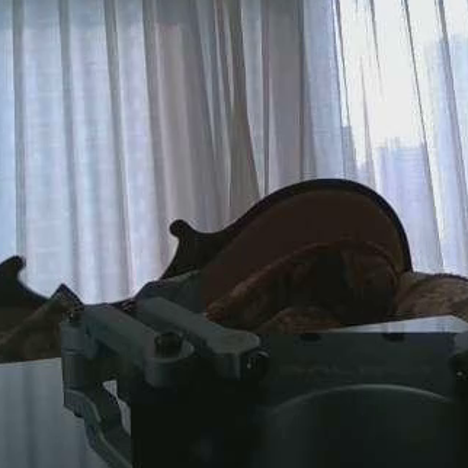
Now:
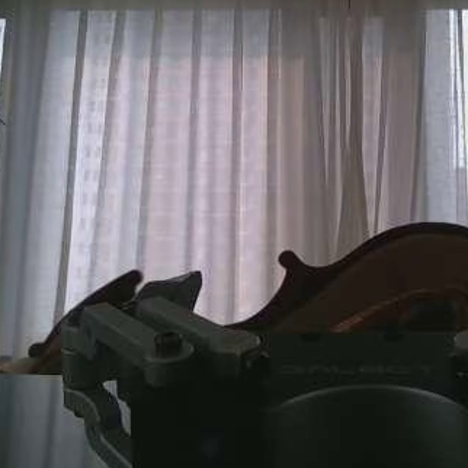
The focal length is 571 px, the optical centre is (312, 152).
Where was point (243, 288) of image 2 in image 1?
[137, 264]
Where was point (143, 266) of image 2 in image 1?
[25, 253]
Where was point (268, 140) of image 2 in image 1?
[150, 110]
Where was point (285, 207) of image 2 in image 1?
[174, 177]
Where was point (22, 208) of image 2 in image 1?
out of view
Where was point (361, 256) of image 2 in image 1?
[253, 219]
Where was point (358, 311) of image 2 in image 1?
[254, 273]
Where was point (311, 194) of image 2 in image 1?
[200, 162]
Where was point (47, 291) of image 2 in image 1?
out of view
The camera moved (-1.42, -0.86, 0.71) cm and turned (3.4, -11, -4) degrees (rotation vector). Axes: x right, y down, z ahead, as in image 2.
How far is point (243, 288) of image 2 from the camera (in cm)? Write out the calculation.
Same point in image 1: (137, 264)
Lens distortion: small
Without the rotation = (137, 264) rotated by (-3.4, 11, 4) degrees = (242, 286)
Shift in y = 286 - 288 = -2 px, too small to triangulate
Estimated depth ≈ 254.8 cm
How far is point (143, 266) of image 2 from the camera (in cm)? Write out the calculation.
Same point in image 1: (25, 253)
Lens distortion: small
Without the rotation = (25, 253) rotated by (-3.4, 11, 4) degrees = (142, 264)
Shift in y = 264 - 266 = -2 px, too small to triangulate
Estimated depth ≈ 255.4 cm
